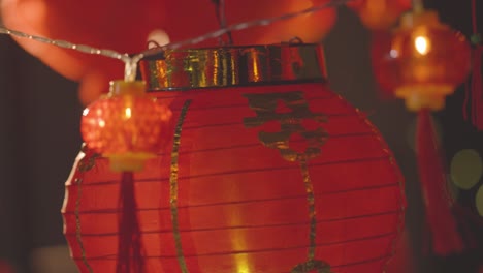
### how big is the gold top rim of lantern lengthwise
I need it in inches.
around 4.2 inches

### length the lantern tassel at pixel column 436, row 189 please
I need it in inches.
around 3.1 inches

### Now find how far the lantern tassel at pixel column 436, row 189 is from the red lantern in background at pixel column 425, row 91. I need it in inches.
around 2.3 inches

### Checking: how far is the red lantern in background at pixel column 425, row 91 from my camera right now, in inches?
around 29.8 inches

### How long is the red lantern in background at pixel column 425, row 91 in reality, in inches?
around 5.1 inches

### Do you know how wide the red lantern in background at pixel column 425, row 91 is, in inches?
around 1.7 inches

